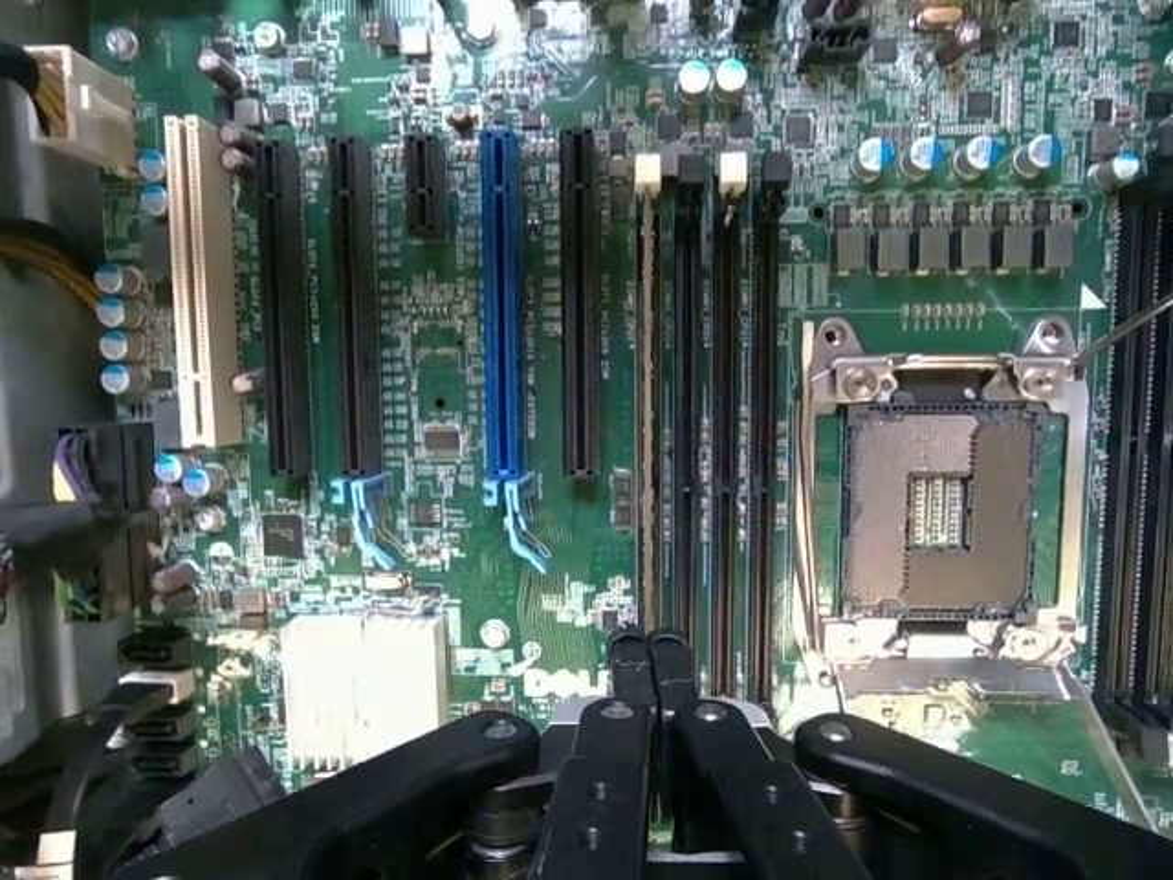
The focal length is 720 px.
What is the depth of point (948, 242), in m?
0.185
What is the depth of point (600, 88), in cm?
19.1
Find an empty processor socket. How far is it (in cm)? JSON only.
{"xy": [944, 506], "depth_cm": 19.3}
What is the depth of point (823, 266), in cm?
19.0
